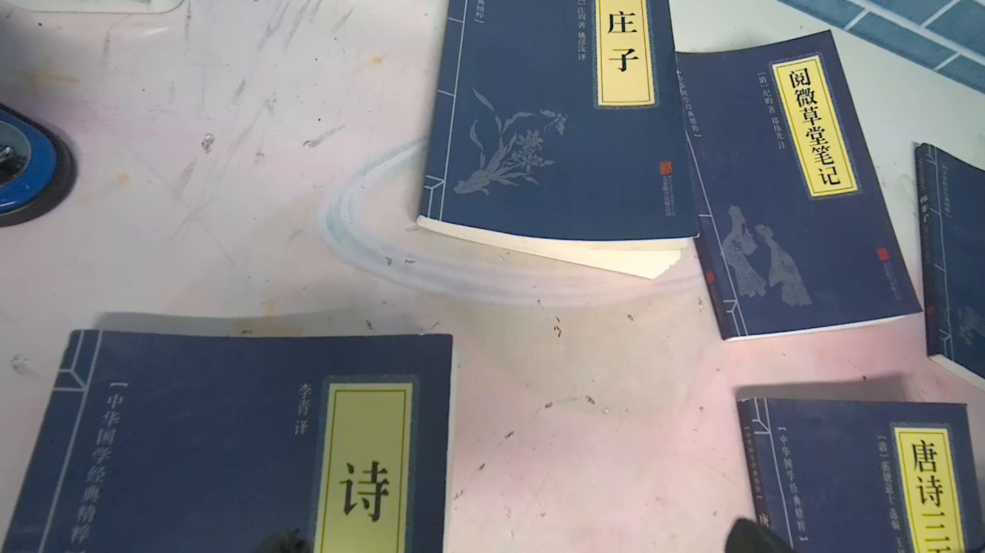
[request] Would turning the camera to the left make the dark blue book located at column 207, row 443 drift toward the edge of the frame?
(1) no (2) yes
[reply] (1)
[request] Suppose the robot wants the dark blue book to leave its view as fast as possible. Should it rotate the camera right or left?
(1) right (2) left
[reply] (1)
